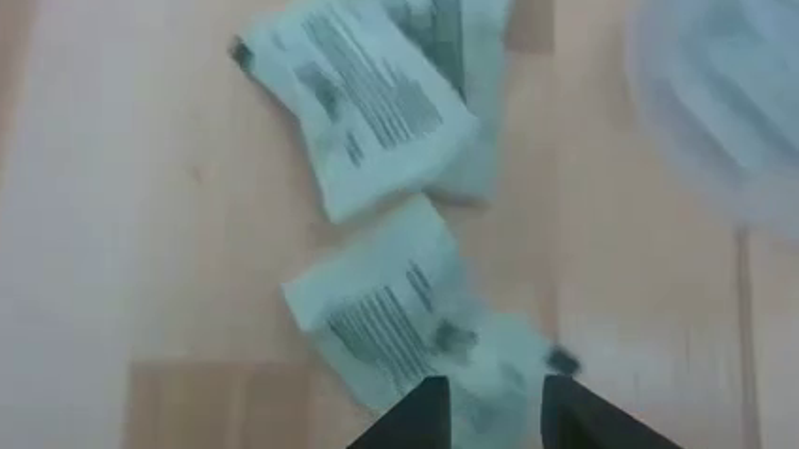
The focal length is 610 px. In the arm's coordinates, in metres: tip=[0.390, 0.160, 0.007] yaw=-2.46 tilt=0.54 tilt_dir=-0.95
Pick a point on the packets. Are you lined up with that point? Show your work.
Packets: at (380, 300)
Spot straight below the gripper: (486, 396)
Error right in the picture ≈ -0.022 m
Error up in the picture ≈ 0.019 m
Picture right, in the arm's axes = (cos(yaw), sin(yaw)) = (cos(-2.46), sin(-2.46)) = (-0.777, -0.630)
Picture up, in the arm's axes = (-sin(yaw), cos(yaw)) = (0.630, -0.777)
Move = error right * picture right + error up * picture up = -0.022 * (-0.777, -0.630) + 0.019 * (0.630, -0.777) = (0.029, -0.001) m
Goal = tip + move = (0.390, 0.160) + (0.029, -0.001) = (0.419, 0.159) m
Length of the move = sqrt(0.029^2 + (-0.001)^2) = 0.029 m
Lined up (within 0.02 m)? 0.029 >= 0.02, so no
